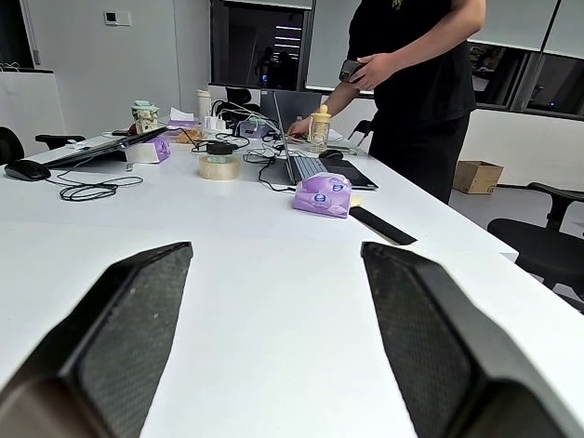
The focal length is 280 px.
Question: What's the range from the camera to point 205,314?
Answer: 30.6 centimeters

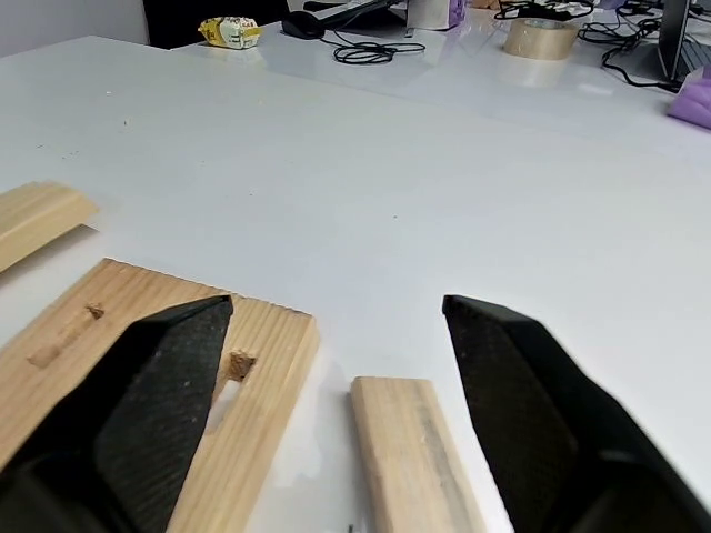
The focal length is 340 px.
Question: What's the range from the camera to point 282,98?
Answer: 43.6 centimeters

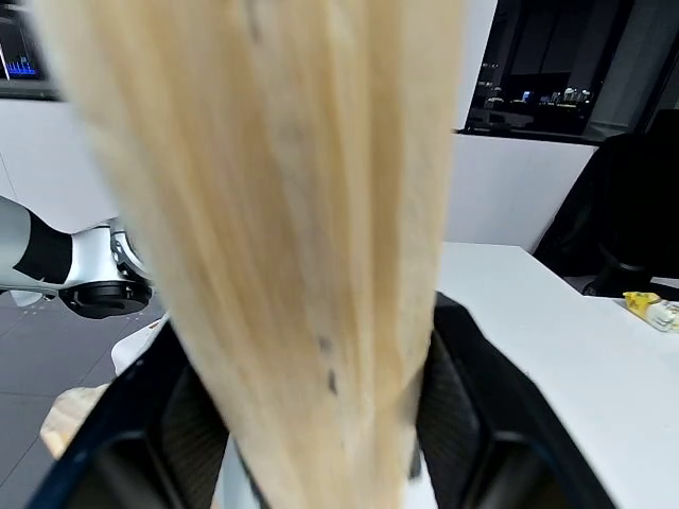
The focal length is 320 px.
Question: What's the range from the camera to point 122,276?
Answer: 33.0 centimeters

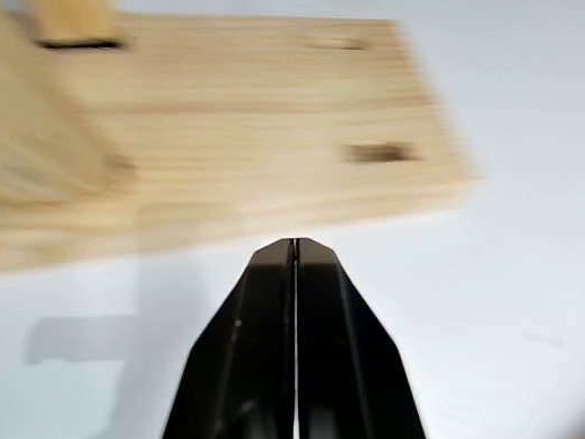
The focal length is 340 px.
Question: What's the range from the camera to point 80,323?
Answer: 13.3 centimeters

